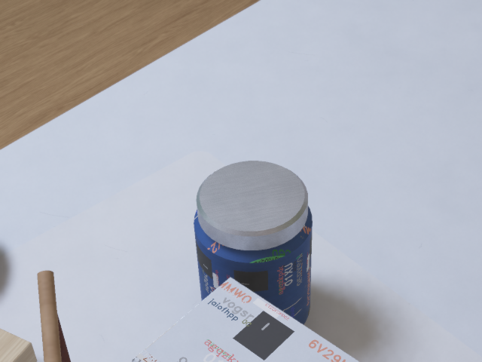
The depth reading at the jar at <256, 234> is 45.8 centimeters.
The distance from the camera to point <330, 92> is 72.9 centimeters.
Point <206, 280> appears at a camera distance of 49.9 centimeters.
